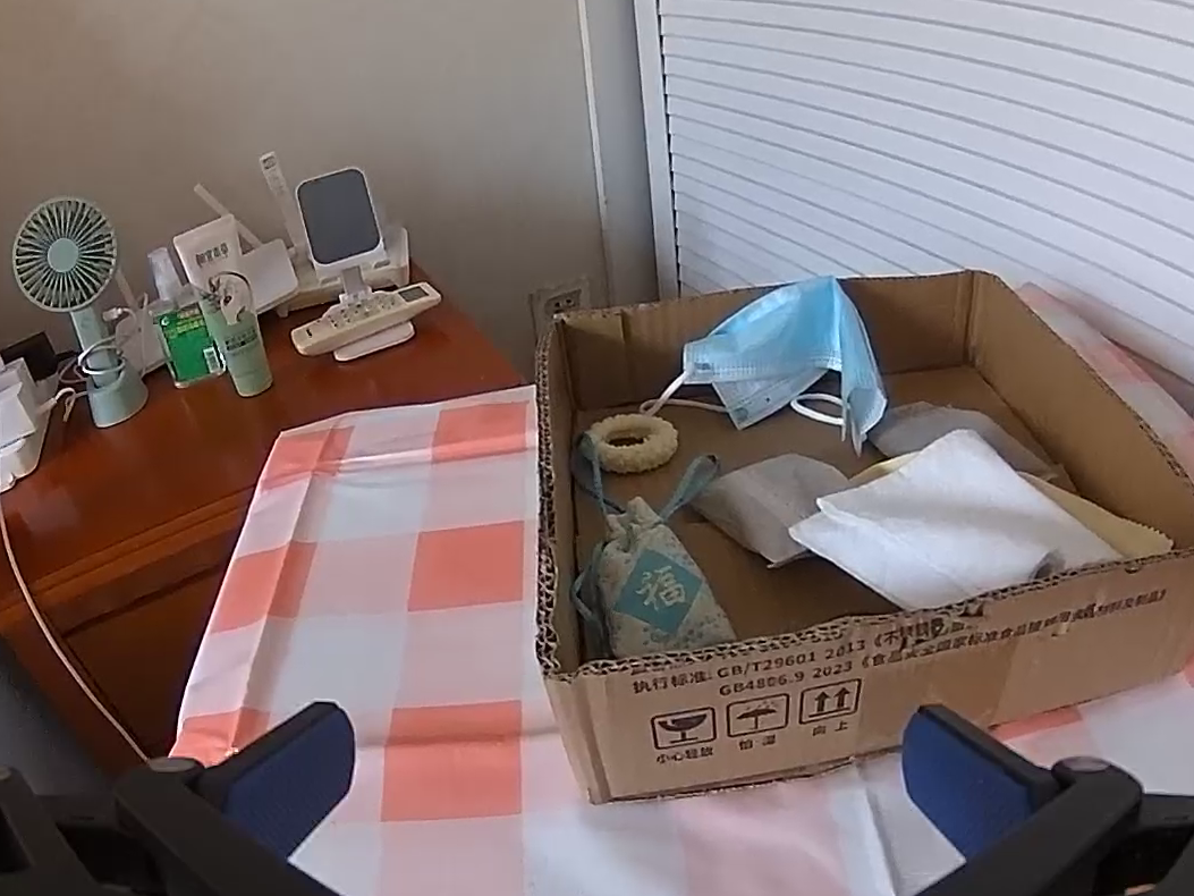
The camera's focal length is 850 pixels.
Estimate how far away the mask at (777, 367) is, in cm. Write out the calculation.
True size ≈ 7.1 cm
Opposite edges: (769, 414), (794, 283)
Apparent size = √((794 - 769)² + (414 - 283)²) = 133 px
Depth = focal length · true size / apparent size = 850 · 7.1 / 133 = 45.4 cm
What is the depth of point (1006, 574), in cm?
27.0
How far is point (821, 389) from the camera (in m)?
0.463
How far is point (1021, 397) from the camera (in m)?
0.423
